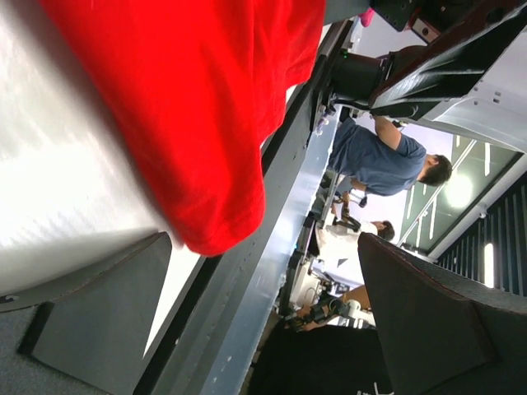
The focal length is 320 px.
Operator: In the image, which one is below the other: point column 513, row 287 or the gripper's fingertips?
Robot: Point column 513, row 287.
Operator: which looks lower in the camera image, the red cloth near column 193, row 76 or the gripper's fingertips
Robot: The gripper's fingertips.
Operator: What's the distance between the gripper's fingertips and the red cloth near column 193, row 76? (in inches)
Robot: 3.0 in.
